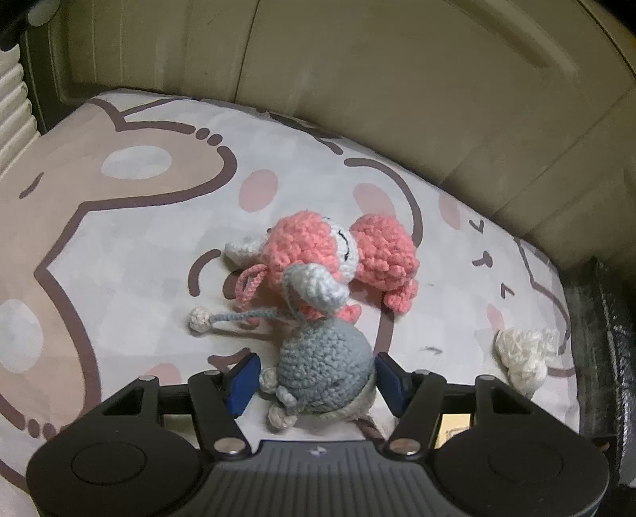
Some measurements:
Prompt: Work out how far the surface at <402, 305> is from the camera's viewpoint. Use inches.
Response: 8.3

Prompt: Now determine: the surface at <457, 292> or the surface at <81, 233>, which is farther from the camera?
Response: surface at <457, 292>

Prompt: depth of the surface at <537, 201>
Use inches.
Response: 11.5

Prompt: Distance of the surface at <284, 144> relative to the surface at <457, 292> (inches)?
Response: 8.4

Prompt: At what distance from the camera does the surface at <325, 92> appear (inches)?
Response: 9.8

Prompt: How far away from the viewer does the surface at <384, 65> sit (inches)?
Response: 8.3

